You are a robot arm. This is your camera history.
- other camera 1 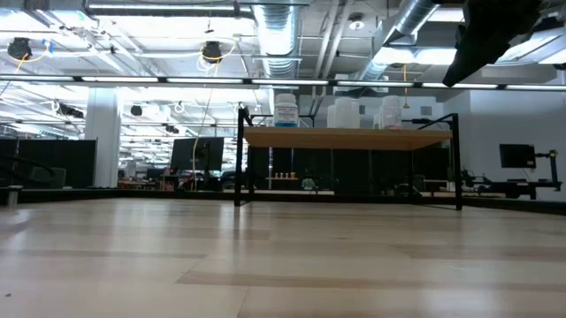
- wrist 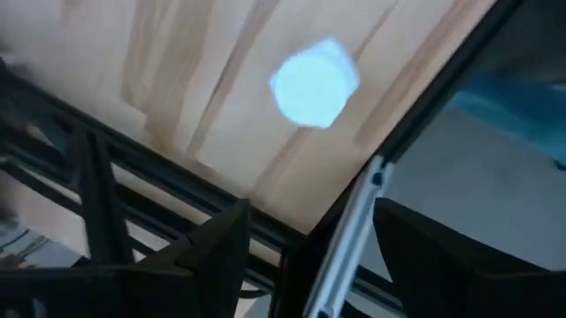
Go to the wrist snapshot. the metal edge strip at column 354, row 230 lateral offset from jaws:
Right by 49 millimeters
